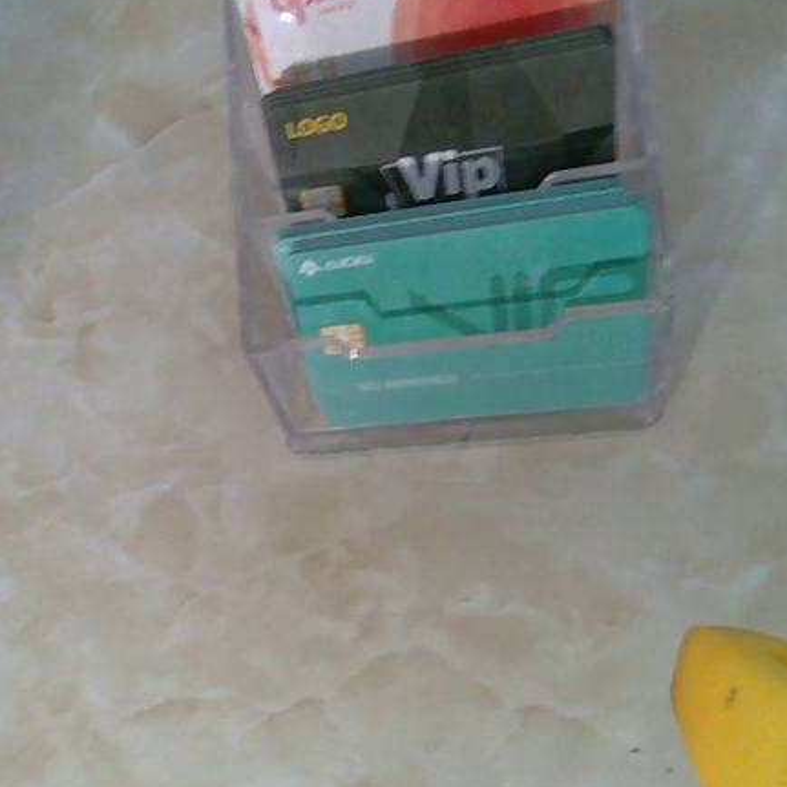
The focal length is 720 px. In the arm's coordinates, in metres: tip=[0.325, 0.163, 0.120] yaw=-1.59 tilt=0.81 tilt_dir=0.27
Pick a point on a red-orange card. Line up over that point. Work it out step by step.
Red-orange card: at (439, 2)
Spot straight below the gripper: (439, 645)
Gap right in the image ≈ 0.018 m
Gap up in the image ≈ 0.149 m
Image right, in the arm's axes = (cos(yaw), sin(yaw)) = (cos(-1.59), sin(-1.59)) = (-0.019, -1.000)
Image up, in the arm's axes = (-sin(yaw), cos(yaw)) = (1.000, -0.019)
Move = gap right × image right + gap up × image up = 0.018 × (-0.019, -1.000) + 0.149 × (1.000, -0.019) = (0.149, -0.021) m
Goal = tip + move = (0.325, 0.163) + (0.149, -0.021) = (0.474, 0.142) m
Distance to move = √(0.149² + (-0.021)²) = 0.150 m
Lined up before the move (within 0.02 m)? 0.150 ≥ 0.02, so no
